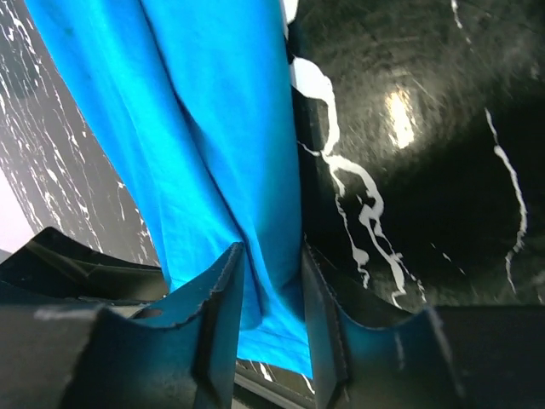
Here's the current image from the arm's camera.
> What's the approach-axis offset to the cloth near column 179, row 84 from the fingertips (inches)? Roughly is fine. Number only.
2
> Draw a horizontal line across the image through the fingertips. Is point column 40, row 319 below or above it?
below
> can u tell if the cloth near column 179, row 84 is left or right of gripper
left
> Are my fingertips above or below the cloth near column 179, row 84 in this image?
below
